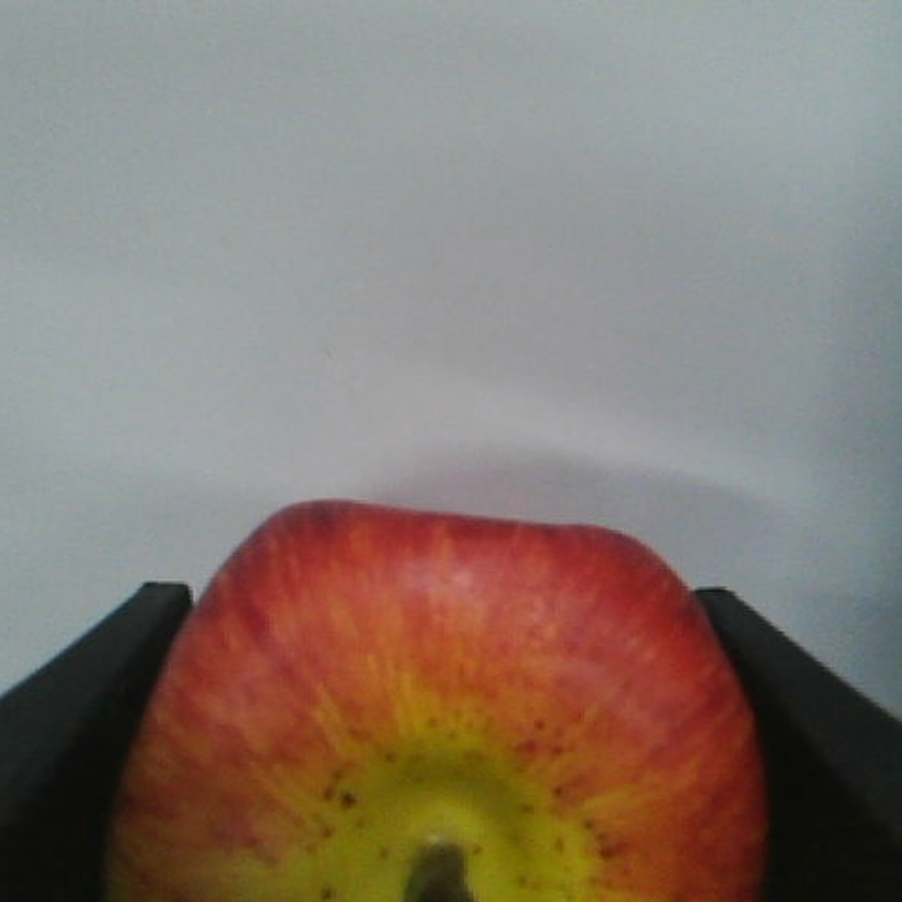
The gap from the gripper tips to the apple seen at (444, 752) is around 3.2 cm.
